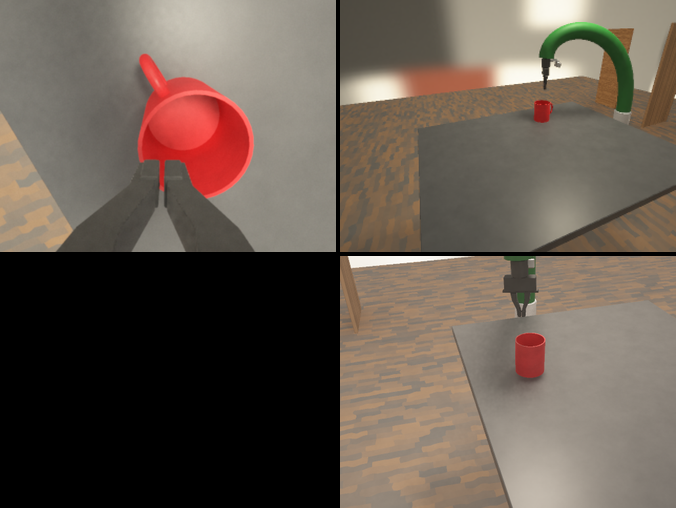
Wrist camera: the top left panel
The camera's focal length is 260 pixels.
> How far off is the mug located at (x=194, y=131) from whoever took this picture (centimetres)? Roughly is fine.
30 centimetres.
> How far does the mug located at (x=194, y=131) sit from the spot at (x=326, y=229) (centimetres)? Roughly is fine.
22 centimetres.
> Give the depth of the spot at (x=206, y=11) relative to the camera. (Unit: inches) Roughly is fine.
10 inches.
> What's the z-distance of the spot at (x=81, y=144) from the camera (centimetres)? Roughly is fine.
30 centimetres.
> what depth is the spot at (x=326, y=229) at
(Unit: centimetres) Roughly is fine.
35 centimetres.
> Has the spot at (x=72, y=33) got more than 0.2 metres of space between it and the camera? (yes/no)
Yes.
